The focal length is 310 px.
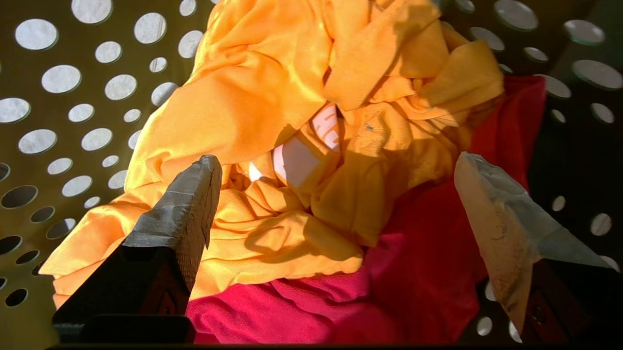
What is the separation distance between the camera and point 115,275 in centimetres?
6.7

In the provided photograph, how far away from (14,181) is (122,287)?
157mm

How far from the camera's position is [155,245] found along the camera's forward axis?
2.95 inches

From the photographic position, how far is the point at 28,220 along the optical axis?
189 millimetres

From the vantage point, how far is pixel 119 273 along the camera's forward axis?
6.7cm

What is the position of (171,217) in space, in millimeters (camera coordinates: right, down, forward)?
(-38, 11, 84)

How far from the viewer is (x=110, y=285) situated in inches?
2.55

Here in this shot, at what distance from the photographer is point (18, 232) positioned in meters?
0.189

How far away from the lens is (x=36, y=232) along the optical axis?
0.198 meters

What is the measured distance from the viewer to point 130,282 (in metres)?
0.066

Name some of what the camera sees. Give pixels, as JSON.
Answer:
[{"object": "red cloth", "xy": [413, 272]}, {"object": "yellow cloth", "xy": [292, 146]}]

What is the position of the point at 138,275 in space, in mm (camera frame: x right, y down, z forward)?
(-38, 22, 67)
